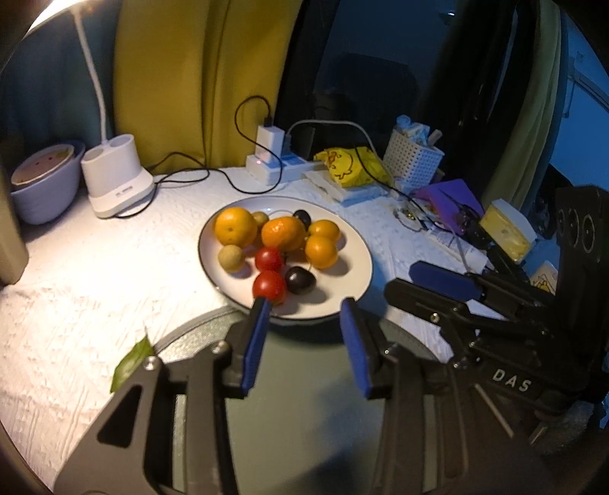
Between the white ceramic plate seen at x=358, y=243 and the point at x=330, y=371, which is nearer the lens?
point at x=330, y=371
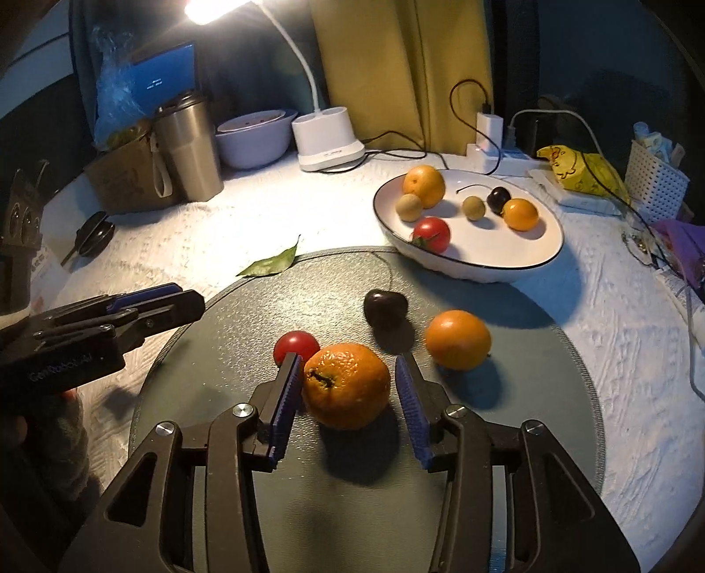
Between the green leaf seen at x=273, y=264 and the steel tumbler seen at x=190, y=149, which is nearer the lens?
green leaf
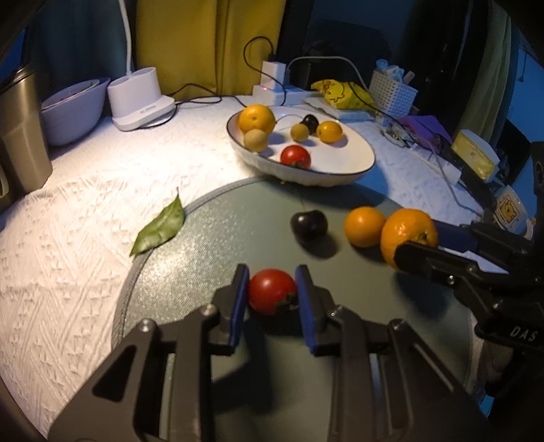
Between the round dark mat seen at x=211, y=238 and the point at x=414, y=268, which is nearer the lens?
point at x=414, y=268
